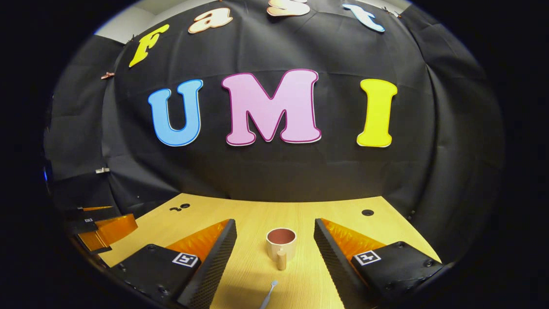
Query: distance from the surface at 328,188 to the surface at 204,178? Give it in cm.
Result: Best guess: 56.7 cm.
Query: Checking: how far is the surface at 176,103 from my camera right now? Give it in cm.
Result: About 54.0 cm from the camera.
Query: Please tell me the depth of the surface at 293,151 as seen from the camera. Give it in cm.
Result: Roughly 57.8 cm.
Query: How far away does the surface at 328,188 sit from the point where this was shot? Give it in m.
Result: 0.620 m, roughly.
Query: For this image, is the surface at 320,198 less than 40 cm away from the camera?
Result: No
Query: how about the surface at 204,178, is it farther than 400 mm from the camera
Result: Yes
